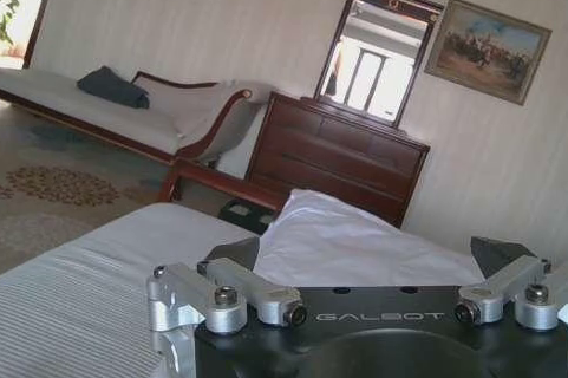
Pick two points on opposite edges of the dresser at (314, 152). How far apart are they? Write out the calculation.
Actual size ≈ 114.0 cm
Endpoints: (259, 134), (415, 186)
Size in the image = √((415 - 259)² + (186 - 134)²) = 164 px
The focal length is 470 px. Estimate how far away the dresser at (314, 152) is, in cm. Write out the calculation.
Depth = focal length × actual size / size in the image = 470 × 114.0 / 164 = 326.7 cm
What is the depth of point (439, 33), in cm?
355.2
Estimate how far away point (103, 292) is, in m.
1.02
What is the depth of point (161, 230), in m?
1.44
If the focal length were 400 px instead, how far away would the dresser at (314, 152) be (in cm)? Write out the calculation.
Depth = focal length × actual size / size in the image = 400 × 114.0 / 164 = 278.0 cm
